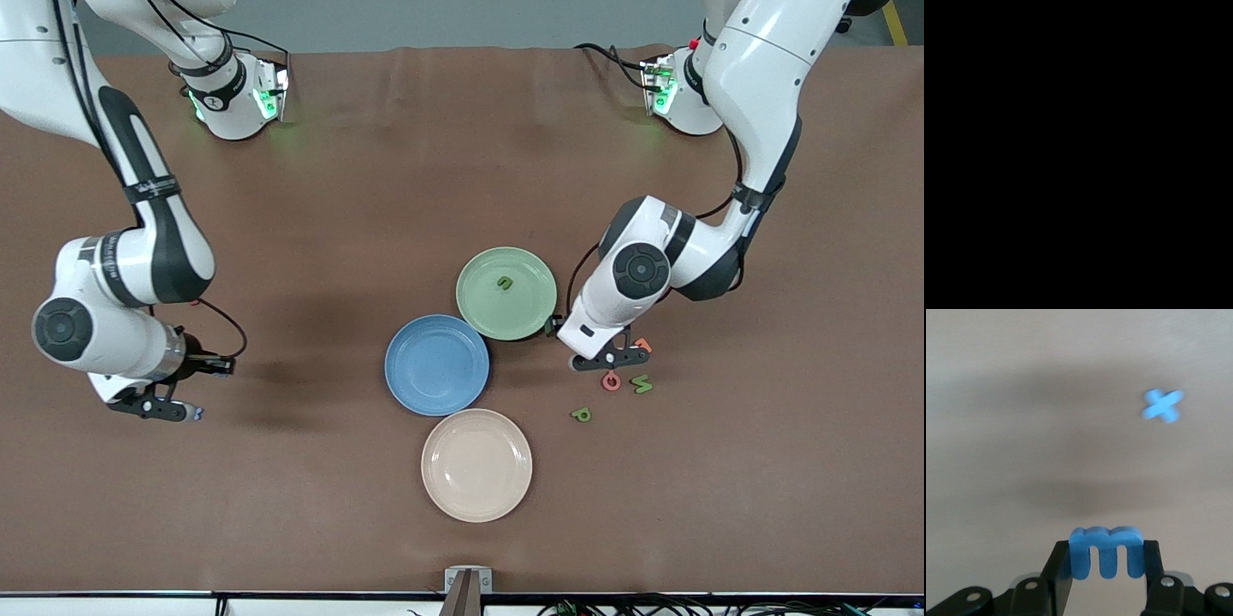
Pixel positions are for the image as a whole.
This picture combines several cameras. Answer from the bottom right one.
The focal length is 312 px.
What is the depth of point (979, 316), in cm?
22.9
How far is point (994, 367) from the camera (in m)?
0.238
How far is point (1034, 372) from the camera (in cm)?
23.9
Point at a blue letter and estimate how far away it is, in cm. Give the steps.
Position in the image: (1106, 552)
Opposite edges: (1106, 527), (1107, 578)
Apparent span = √((1107 - 1106)² + (578 - 527)²) = 51 px
Real span ≈ 2.5 cm
Depth = focal length × real span / apparent span = 312 × 2.5 / 51 = 15.3 cm
